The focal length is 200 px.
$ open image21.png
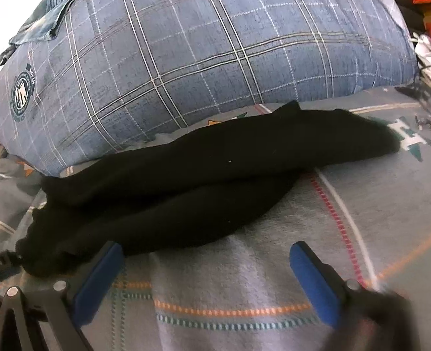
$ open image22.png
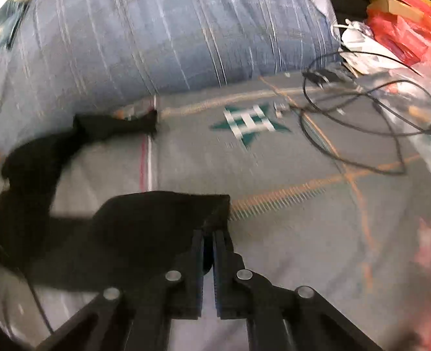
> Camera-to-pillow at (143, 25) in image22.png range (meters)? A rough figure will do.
0.31
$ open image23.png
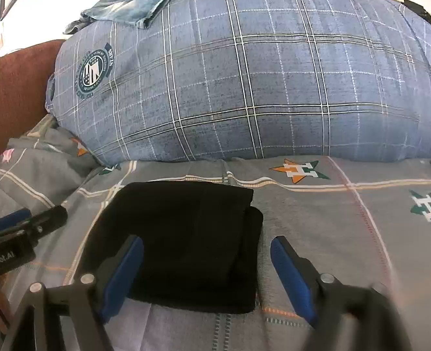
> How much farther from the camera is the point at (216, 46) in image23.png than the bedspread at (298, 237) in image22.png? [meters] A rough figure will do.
0.18
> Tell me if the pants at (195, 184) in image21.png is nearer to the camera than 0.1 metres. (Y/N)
N
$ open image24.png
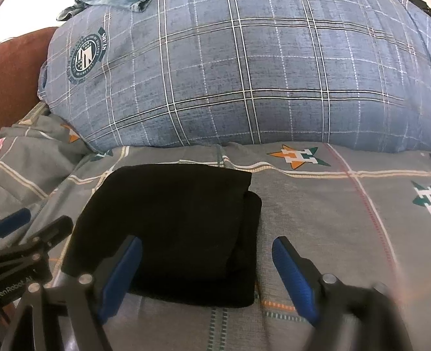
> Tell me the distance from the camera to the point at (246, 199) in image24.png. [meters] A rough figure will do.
0.20
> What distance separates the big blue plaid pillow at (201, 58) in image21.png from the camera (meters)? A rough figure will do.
0.31
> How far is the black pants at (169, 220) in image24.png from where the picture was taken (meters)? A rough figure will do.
0.18
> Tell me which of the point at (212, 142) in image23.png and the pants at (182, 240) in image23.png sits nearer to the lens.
pants at (182, 240) in image23.png
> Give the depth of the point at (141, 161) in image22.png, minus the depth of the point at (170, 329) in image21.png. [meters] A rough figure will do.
0.16
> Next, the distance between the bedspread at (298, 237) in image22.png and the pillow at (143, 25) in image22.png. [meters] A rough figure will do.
0.46
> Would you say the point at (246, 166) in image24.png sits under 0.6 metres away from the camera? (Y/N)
Y
